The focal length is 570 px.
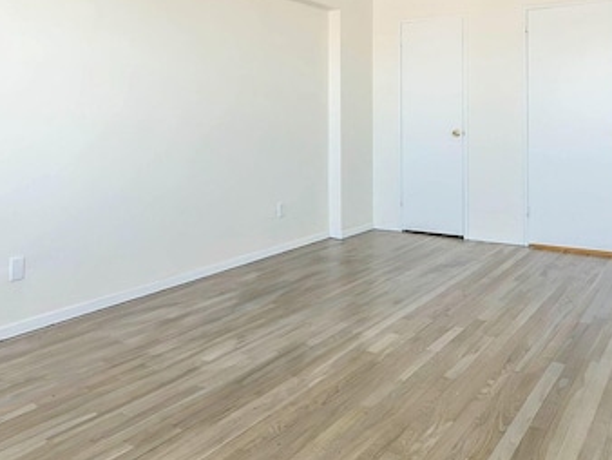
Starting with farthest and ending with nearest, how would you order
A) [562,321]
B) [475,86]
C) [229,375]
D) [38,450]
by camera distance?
[475,86] → [562,321] → [229,375] → [38,450]

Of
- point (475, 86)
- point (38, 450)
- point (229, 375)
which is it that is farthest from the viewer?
point (475, 86)

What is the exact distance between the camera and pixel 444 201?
5.39 meters

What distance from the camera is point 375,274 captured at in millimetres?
4209

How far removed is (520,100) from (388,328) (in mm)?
2723

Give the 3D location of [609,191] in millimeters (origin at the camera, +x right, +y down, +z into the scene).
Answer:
(2459, -323, 4504)

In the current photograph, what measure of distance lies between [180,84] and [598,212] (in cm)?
344

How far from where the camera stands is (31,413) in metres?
2.40

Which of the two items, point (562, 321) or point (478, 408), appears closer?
point (478, 408)

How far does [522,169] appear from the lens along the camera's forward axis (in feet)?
16.0

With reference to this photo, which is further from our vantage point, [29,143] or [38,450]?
[29,143]

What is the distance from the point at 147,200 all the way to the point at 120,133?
18.6 inches

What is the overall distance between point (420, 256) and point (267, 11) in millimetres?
2349

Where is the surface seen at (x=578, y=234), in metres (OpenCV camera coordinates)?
(2.28, 0.03, 4.71)

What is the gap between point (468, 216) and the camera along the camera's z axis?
526 cm

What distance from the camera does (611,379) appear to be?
8.12 feet

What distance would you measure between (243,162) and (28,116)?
5.50 feet

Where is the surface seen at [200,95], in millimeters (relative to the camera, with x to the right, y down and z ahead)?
(-743, -964, 4002)

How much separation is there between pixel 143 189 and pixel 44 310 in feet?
2.95

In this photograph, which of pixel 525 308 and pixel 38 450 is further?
pixel 525 308

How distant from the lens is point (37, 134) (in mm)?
3138

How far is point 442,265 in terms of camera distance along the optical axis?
4410mm

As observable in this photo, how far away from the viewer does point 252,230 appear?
4620 millimetres
